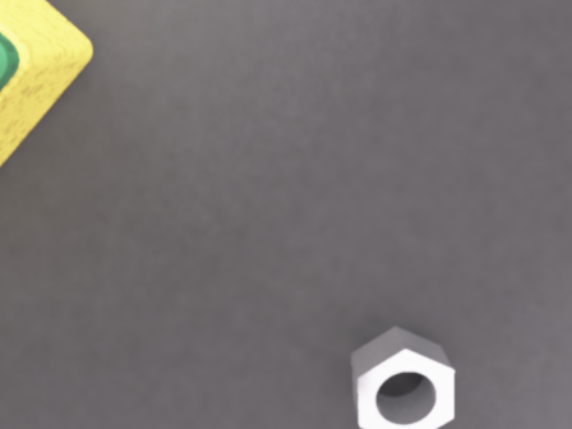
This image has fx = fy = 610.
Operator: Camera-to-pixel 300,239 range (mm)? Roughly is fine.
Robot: Pixel 300,239 sits about 122 mm away.
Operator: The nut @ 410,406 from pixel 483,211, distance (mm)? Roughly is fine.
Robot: Estimated: 44 mm.
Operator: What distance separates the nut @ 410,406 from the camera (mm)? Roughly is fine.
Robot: It's about 129 mm away.
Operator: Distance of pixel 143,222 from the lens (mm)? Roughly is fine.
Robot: Pixel 143,222 sits about 120 mm away.
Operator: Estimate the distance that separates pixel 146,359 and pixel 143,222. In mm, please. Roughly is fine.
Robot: About 30 mm.
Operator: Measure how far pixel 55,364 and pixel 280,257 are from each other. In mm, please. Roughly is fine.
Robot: My estimate is 52 mm.
